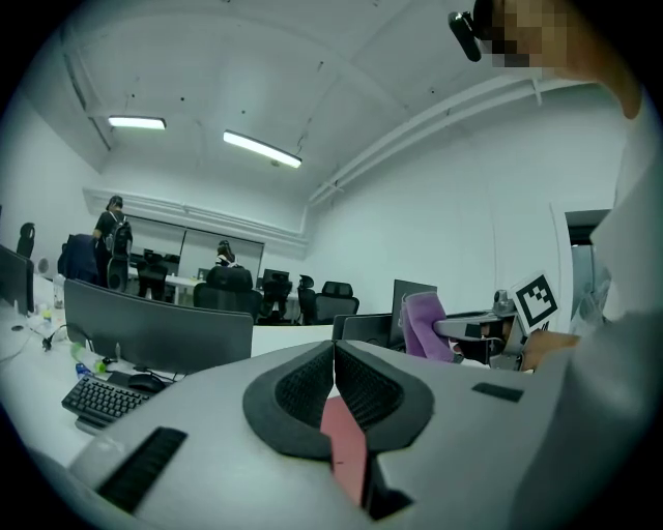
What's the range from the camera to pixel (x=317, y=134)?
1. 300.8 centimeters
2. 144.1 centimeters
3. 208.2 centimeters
3
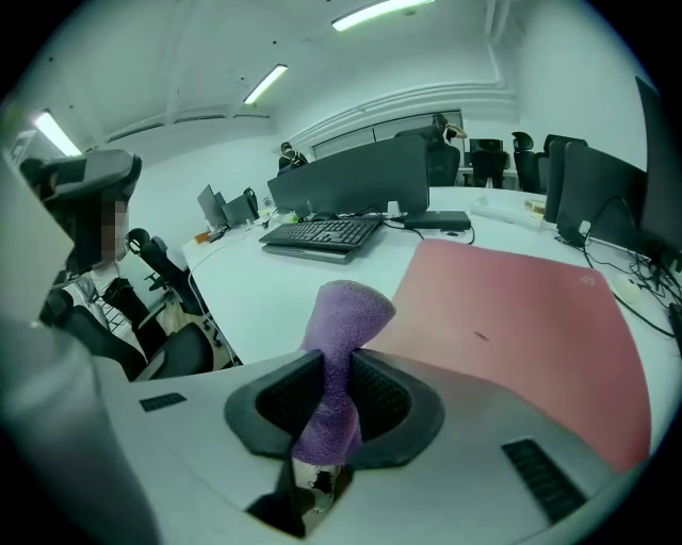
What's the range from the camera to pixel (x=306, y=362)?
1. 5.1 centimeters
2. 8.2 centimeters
2
